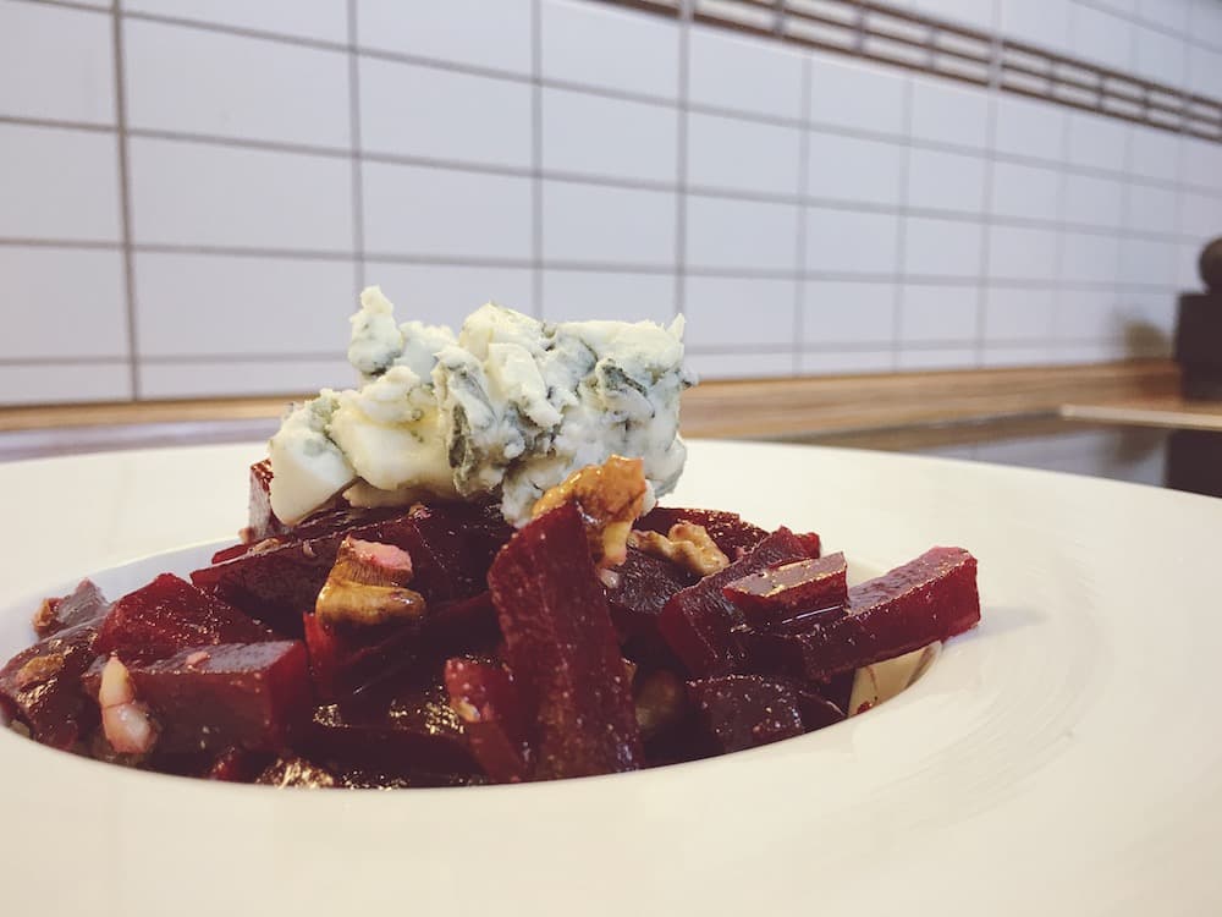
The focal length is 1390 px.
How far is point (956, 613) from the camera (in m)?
0.200
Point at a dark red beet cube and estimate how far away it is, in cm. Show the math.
Pixel: (563, 651)
Opposite edges: (534, 521), (593, 773)
Span in the image = √((593 - 534)² + (773 - 521)²) = 259 px
Actual span ≈ 3.2 cm
Distance from the camera = focal length · actual span / span in the image = 1390 · 3.2 / 259 = 17.2 cm
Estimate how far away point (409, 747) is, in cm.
17.9
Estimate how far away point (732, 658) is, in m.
0.194
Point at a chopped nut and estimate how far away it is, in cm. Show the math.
Pixel: (603, 504)
Opposite edges: (599, 566), (607, 459)
Span in the image = √((607 - 599)² + (566 - 459)²) = 107 px
Actual span ≈ 1.5 cm
Distance from the camera = focal length · actual span / span in the image = 1390 · 1.5 / 107 = 19.5 cm
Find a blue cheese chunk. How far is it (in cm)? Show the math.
Pixel: (496, 408)
Opposite edges: (280, 434), (691, 383)
Span in the image = √((691 - 280)² + (434 - 383)²) = 414 px
Actual span ≈ 6.2 cm
Distance from the camera = focal length · actual span / span in the image = 1390 · 6.2 / 414 = 20.8 cm
